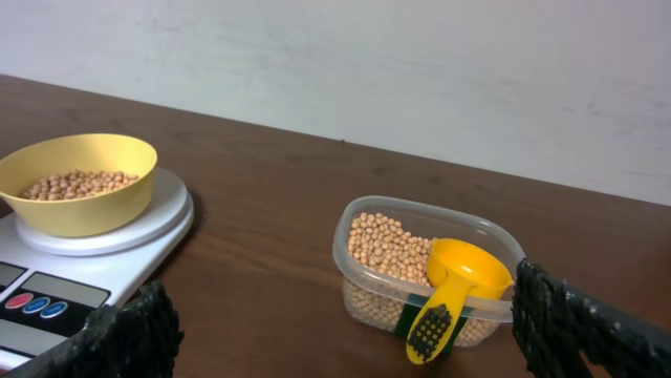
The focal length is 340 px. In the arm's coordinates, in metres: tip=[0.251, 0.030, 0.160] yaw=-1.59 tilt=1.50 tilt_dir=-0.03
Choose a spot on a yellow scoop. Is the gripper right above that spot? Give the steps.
Yellow scoop: at (457, 260)
Going straight down, the gripper lands: below the image
Gap right in the image ≈ 0.123 m
Gap up in the image ≈ 0.156 m
Image right, in the arm's axes = (cos(yaw), sin(yaw)) = (cos(-1.59), sin(-1.59)) = (-0.019, -1.000)
Image up, in the arm's axes = (-sin(yaw), cos(yaw)) = (1.000, -0.019)
Move = gap right · image right + gap up · image up = 0.123 · (-0.019, -1.000) + 0.156 · (1.000, -0.019) = (0.154, -0.126) m
Target = tip + move = (0.251, 0.030) + (0.154, -0.126) = (0.405, -0.096) m
Length of the move = √(0.154² + (-0.126)²) = 0.199 m
Lined up (within 0.02 m)? 0.199 ≥ 0.02, so no
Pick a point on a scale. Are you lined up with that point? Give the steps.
Scale: at (66, 274)
Going straight down, the gripper lands: below the image
Gap right in the image ≈ -0.190 m
Gap up in the image ≈ 0.132 m
Image right, in the arm's axes = (cos(yaw), sin(yaw)) = (cos(-1.59), sin(-1.59)) = (-0.019, -1.000)
Image up, in the arm's axes = (-sin(yaw), cos(yaw)) = (1.000, -0.019)
Move = gap right · image right + gap up · image up = -0.190 · (-0.019, -1.000) + 0.132 · (1.000, -0.019) = (0.136, 0.187) m
Target = tip + move = (0.251, 0.030) + (0.136, 0.187) = (0.387, 0.217) m
Length of the move = √(0.136² + 0.187²) = 0.231 m
Lined up (within 0.02 m)? 0.231 ≥ 0.02, so no
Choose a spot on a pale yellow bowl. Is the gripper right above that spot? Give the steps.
Pale yellow bowl: at (89, 215)
Going straight down, the gripper lands: below the image
Gap right in the image ≈ -0.176 m
Gap up in the image ≈ 0.152 m
Image right, in the arm's axes = (cos(yaw), sin(yaw)) = (cos(-1.59), sin(-1.59)) = (-0.019, -1.000)
Image up, in the arm's axes = (-sin(yaw), cos(yaw)) = (1.000, -0.019)
Move = gap right · image right + gap up · image up = -0.176 · (-0.019, -1.000) + 0.152 · (1.000, -0.019) = (0.155, 0.173) m
Target = tip + move = (0.251, 0.030) + (0.155, 0.173) = (0.406, 0.203) m
Length of the move = √(0.155² + 0.173²) = 0.232 m
Lined up (within 0.02 m)? 0.232 ≥ 0.02, so no
